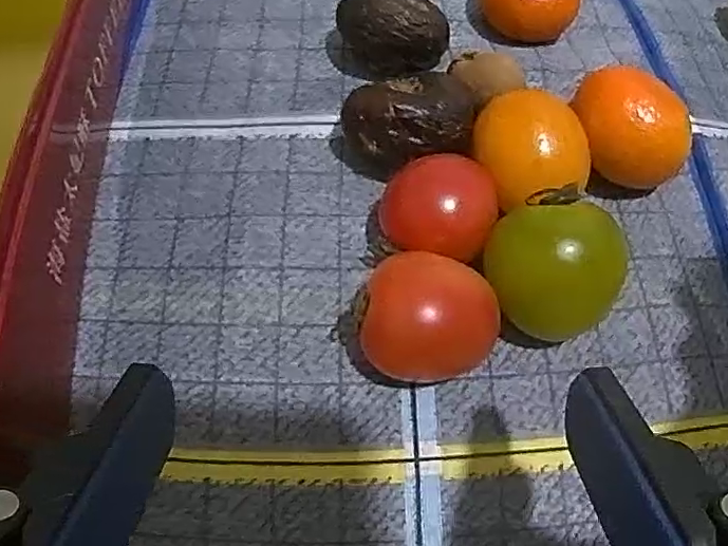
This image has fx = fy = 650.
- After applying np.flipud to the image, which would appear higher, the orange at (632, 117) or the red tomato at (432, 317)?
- the red tomato
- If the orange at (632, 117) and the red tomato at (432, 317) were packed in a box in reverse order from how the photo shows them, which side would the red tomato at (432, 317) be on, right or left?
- right
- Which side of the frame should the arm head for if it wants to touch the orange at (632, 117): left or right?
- right
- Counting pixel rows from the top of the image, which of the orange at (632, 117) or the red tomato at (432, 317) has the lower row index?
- the orange
